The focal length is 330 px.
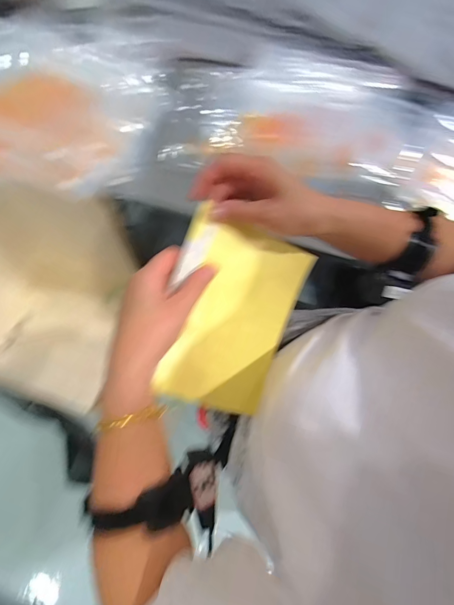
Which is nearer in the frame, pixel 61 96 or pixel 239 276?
pixel 239 276

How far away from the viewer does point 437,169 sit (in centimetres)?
58.1

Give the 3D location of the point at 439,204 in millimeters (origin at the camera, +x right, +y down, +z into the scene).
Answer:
(377, -174, 585)

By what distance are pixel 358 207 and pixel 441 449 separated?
24.7cm

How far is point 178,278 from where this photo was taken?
325 millimetres

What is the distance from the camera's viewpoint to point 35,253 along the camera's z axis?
82.2cm

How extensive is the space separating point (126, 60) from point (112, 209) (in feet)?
0.928

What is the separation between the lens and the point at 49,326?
2.934 feet

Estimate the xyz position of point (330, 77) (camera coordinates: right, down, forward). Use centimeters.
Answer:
(20.0, -43.5, 63.7)

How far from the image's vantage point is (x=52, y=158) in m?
0.550

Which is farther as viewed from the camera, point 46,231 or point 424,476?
point 46,231

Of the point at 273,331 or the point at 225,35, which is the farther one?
the point at 225,35

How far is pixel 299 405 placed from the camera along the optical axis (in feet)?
0.797

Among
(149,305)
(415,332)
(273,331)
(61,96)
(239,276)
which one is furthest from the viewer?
(61,96)

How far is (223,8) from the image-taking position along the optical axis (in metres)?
0.623

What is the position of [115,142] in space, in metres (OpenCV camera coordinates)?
(-0.194, -0.278, 0.573)

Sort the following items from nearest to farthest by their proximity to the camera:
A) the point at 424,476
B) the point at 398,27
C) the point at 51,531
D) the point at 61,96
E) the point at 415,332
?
1. the point at 424,476
2. the point at 415,332
3. the point at 61,96
4. the point at 398,27
5. the point at 51,531

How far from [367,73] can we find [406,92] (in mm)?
84

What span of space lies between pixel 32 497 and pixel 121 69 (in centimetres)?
112.3

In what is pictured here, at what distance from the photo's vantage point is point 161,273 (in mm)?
319

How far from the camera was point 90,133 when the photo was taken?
57.0 centimetres

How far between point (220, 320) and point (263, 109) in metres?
0.521

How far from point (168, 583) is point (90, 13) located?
950 mm
